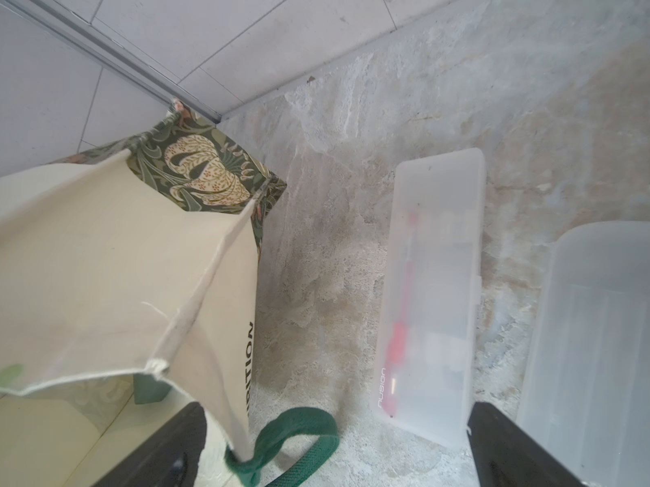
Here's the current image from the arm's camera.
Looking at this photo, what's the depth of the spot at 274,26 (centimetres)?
34
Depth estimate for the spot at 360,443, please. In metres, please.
0.23
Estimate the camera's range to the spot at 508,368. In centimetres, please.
18
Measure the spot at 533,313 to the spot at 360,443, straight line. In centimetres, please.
17
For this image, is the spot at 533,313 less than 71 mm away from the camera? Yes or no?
No
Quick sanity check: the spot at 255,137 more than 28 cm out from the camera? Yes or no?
Yes
